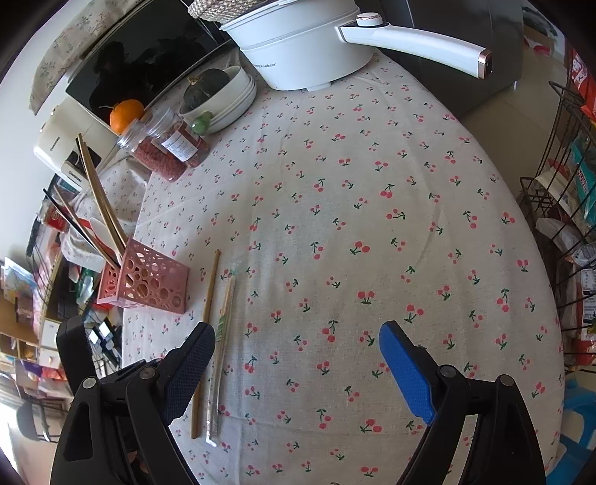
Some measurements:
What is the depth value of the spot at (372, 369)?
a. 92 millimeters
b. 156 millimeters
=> b
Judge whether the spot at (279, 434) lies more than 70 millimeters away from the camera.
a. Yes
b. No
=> a
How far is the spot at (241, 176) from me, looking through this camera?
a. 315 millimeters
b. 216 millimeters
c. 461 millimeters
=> a
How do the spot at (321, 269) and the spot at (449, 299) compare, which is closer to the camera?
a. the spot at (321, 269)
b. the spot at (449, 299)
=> b
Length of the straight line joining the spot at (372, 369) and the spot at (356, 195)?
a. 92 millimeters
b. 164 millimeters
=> b
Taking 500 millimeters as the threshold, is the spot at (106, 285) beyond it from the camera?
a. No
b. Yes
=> a
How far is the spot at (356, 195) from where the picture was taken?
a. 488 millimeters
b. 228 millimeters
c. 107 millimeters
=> b
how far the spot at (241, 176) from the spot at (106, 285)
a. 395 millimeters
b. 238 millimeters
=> b
